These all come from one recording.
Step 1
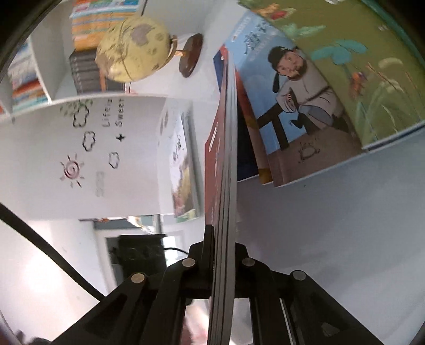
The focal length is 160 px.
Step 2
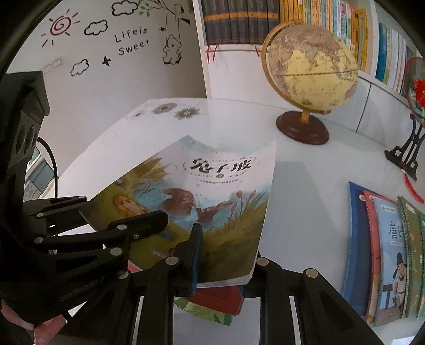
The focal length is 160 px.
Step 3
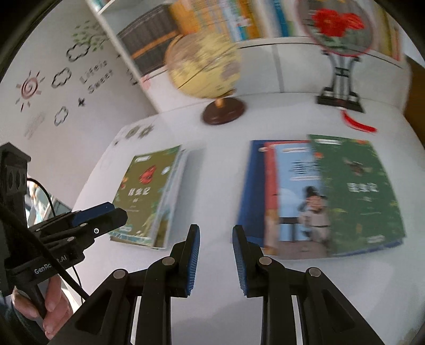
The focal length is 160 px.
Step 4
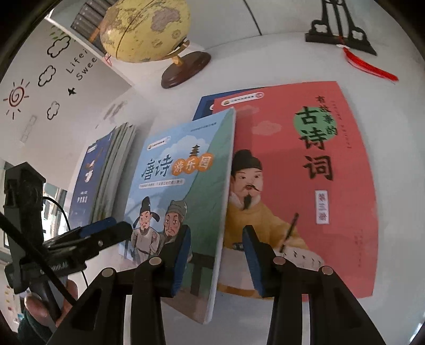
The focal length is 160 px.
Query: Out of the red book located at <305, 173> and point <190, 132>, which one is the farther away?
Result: Point <190, 132>
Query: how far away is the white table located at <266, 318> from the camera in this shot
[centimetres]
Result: ~9.8 centimeters
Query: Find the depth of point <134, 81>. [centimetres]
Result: ~46.7 centimeters
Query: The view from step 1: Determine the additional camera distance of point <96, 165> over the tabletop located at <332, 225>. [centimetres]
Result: ~125.7 centimeters
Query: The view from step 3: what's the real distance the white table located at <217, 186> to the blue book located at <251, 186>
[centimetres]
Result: ~6.7 centimeters
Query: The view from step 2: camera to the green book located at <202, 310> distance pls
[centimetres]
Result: ~13.6 centimeters
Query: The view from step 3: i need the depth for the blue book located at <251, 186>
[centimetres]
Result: ~28.2 centimeters
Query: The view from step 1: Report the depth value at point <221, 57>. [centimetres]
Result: ~19.7 centimeters
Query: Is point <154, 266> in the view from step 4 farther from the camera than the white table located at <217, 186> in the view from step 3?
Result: No
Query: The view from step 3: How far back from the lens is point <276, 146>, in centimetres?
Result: ~29.9 centimeters
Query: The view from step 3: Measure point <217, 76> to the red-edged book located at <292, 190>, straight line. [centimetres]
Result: ~27.3 centimeters
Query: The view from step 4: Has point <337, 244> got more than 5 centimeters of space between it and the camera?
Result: Yes
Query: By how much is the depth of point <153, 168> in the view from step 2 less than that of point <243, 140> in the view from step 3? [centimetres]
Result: 17.1 centimeters
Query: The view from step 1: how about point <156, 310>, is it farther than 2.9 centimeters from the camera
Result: Yes
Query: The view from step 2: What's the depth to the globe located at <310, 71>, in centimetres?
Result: ~17.1 centimeters
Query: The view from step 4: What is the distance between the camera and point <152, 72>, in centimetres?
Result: ~42.4 centimeters
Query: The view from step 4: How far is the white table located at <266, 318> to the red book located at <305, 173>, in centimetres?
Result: ~12.7 centimeters
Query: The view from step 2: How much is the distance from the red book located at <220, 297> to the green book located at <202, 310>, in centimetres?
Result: ~2.7 centimeters
